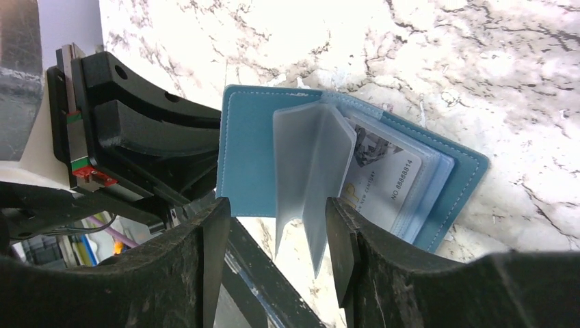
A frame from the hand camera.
Input: Which is more close to camera, the soft teal-blue bifold card holder @ column 249, row 157 or the white-and-grey marble table @ column 479, row 61? Use a full sentence.
Output: Measured from the camera, the closer of the soft teal-blue bifold card holder @ column 249, row 157 and the white-and-grey marble table @ column 479, row 61 is the white-and-grey marble table.
Input: From the viewpoint of this shot, is point column 384, row 94 under 0.08 meters away? Yes or no?
Output: no
Input: The white-and-grey marble table @ column 479, row 61 from the soft teal-blue bifold card holder @ column 249, row 157, distance? Round it. Use a full sentence.
Output: The direct distance between the white-and-grey marble table @ column 479, row 61 and the soft teal-blue bifold card holder @ column 249, row 157 works out to 0.13 meters.
Input: How much distance separates the camera from point column 496, row 249? Round it. Use a full sentence.
Output: Along the camera's viewing axis, point column 496, row 249 is 0.14 meters out.
Input: Report the depth value at point column 17, row 178. Round it. Use a full sentence.
Output: In this image, the depth of point column 17, row 178 is roughly 0.11 meters.
Input: Q: distance between point column 50, row 185 and point column 384, row 94? Round it. Use a full sentence.
Output: The distance of point column 50, row 185 from point column 384, row 94 is about 0.16 meters.
